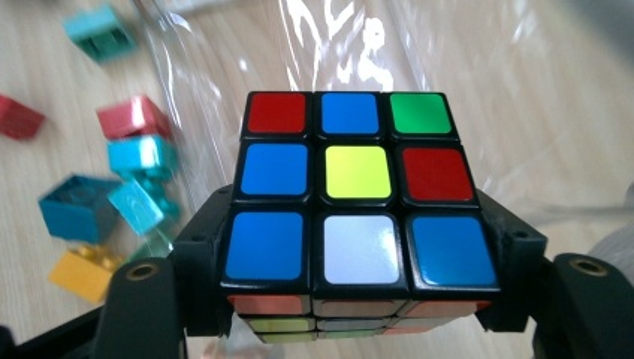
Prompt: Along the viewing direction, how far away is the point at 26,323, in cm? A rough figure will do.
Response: The camera is 20 centimetres from the point at 26,323.

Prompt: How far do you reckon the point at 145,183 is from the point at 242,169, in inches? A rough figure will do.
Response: My estimate is 6 inches.

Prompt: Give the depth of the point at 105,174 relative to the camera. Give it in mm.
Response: The depth is 223 millimetres.

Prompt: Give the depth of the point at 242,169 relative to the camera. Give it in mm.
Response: Somewhere near 74 millimetres.

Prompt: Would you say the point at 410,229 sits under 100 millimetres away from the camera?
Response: yes

